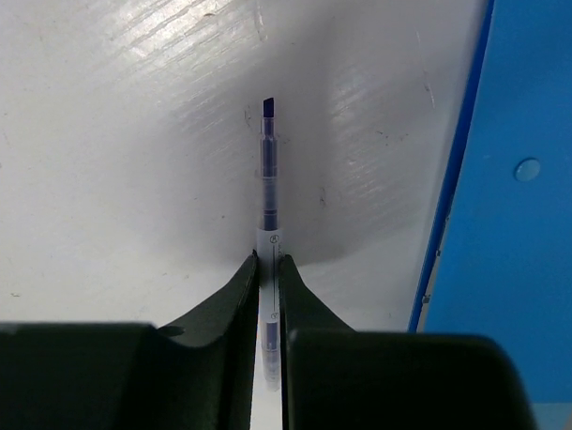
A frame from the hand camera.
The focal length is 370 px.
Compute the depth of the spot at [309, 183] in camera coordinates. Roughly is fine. 0.13 m
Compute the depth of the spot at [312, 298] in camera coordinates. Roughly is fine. 0.10 m
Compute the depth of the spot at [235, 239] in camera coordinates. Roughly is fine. 0.14 m
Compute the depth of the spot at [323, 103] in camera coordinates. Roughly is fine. 0.12 m
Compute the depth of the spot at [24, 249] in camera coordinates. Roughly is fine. 0.15 m
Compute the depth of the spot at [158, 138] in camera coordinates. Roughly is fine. 0.12 m
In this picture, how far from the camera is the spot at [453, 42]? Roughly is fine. 0.11 m
